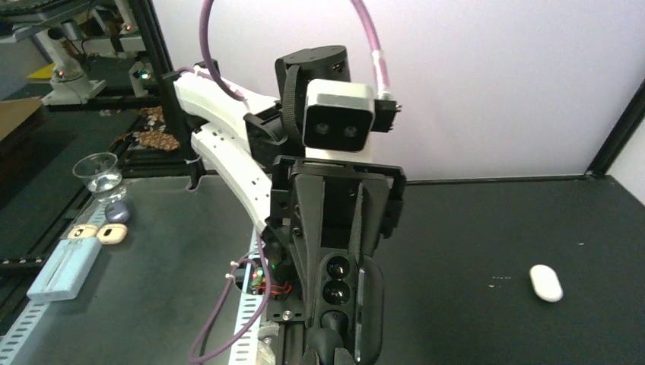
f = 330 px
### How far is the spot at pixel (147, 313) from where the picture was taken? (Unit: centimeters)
54.8 cm

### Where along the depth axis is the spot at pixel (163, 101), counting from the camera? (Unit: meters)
0.508 m

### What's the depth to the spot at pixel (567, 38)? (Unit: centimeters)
63.7 cm

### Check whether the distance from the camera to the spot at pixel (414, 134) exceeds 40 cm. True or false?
true

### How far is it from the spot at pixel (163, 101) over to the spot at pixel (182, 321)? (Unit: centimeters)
35.5 cm

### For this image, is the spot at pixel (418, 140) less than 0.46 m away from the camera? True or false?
false

